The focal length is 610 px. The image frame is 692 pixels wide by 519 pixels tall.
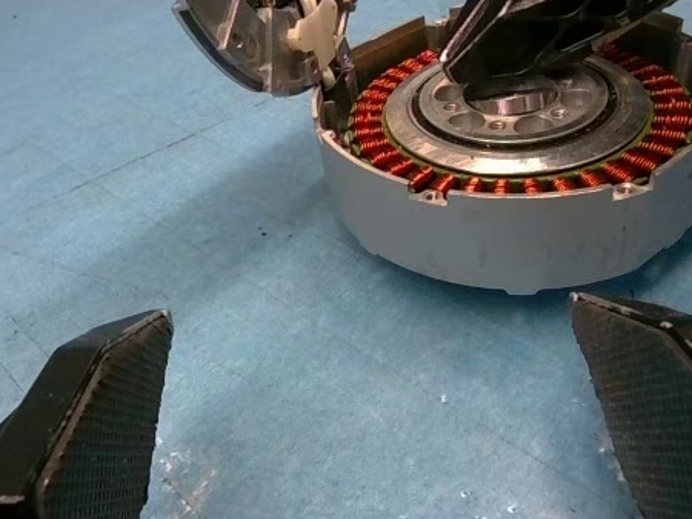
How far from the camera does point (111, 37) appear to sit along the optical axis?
10.70 inches

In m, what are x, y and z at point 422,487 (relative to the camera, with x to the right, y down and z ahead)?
(0.013, 0.040, 0.107)

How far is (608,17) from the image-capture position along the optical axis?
121mm

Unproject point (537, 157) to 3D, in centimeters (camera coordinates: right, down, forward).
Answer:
(4.0, -2.1, 12.7)

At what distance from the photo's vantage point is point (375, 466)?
0.111 m

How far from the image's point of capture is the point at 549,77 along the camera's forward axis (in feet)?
0.468

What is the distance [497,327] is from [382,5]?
7.34 inches

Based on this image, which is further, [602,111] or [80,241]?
[80,241]

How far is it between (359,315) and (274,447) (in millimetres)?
36

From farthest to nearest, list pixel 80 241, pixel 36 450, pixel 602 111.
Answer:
pixel 80 241
pixel 602 111
pixel 36 450

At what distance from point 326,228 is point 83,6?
235mm

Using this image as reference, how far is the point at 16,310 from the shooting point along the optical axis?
0.486 feet

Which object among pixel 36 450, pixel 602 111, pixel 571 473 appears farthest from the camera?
pixel 602 111

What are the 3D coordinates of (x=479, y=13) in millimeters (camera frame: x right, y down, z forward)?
(29, -54, 131)

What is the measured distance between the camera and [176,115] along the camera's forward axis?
0.694ft

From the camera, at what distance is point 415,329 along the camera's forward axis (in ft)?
0.434

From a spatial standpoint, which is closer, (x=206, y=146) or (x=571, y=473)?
(x=571, y=473)

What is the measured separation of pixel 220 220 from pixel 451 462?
0.298 ft

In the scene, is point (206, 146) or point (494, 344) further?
point (206, 146)

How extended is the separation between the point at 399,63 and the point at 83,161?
10.8cm

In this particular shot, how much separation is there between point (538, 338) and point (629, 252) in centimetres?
2.4

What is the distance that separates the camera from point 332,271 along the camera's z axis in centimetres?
14.8

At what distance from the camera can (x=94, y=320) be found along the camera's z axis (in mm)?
143
